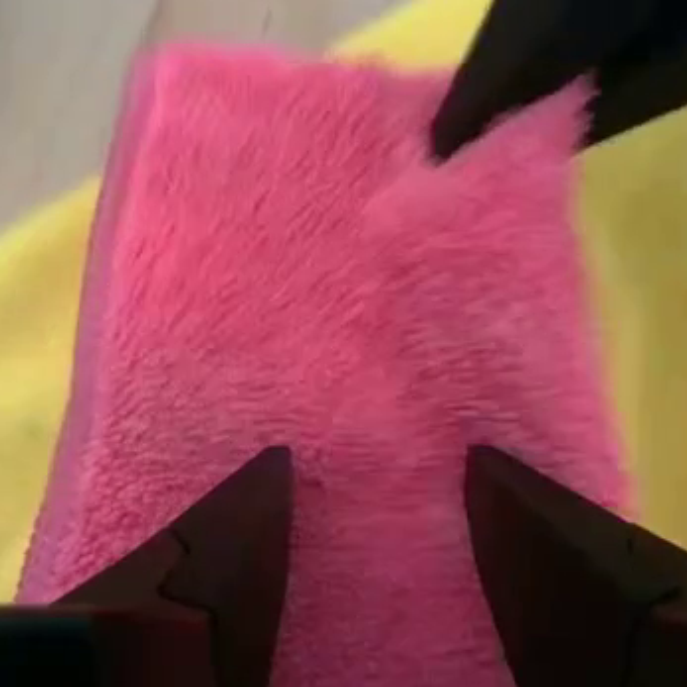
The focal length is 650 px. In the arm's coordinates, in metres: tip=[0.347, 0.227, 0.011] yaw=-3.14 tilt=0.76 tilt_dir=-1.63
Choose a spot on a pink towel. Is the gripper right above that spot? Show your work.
Pink towel: at (335, 309)
Spot straight below the gripper: (389, 468)
Offset right in the image ≈ -0.009 m
Offset up in the image ≈ 0.028 m
Image right, in the arm's axes = (cos(yaw), sin(yaw)) = (cos(-3.14), sin(-3.14)) = (-1.000, -0.002)
Image up, in the arm's axes = (-sin(yaw), cos(yaw)) = (0.002, -1.000)
Move = offset right × image right + offset up × image up = -0.009 × (-1.000, -0.002) + 0.028 × (0.002, -1.000) = (0.009, -0.028) m
New position = tip + move = (0.347, 0.227) + (0.009, -0.028) = (0.356, 0.199) m
Distance to move = √(0.009² + (-0.028)²) = 0.029 m
Lined up (within 0.02 m)? 0.029 ≥ 0.02, so no
